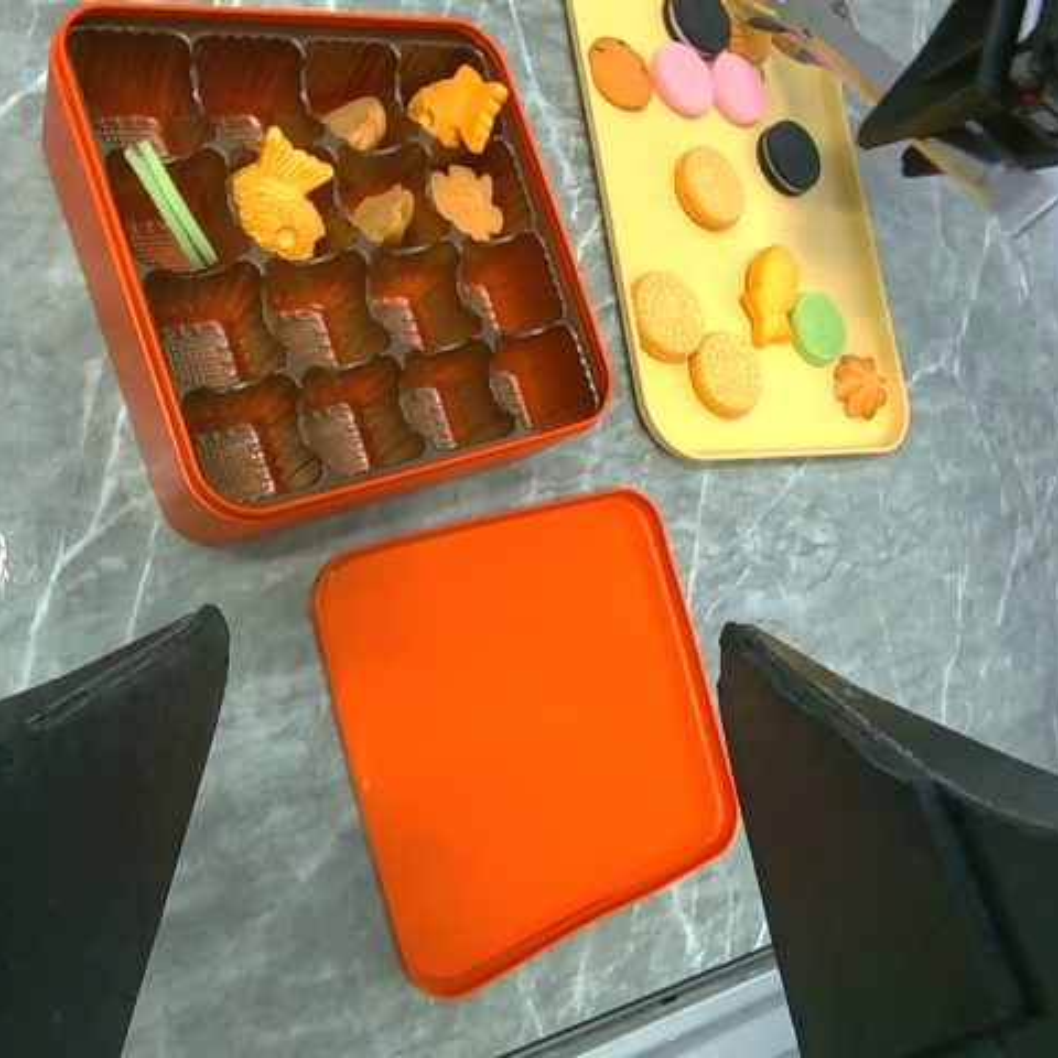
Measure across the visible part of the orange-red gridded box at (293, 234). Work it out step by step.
Actual size ≈ 19.2 cm
Edge pixels: (94, 300), (538, 154)
Size in pixels = √((538 − 94)² + (300 − 154)²) = 467 px
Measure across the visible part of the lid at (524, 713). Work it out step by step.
Actual size ≈ 18.7 cm
Edge pixels: (473, 520), (581, 927)
Size in pixels = √((581 − 473)² + (927 − 520)²) = 421 px
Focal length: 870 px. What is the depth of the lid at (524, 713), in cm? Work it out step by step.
Distance from the camera = focal length × actual size / size in pixels = 870 × 18.7 / 421 = 38.6 cm
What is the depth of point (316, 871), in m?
0.332
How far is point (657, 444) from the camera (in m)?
0.457
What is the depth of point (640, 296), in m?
0.451
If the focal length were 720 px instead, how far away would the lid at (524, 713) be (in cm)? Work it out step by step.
Distance from the camera = focal length × actual size / size in pixels = 720 × 18.7 / 421 = 32.0 cm
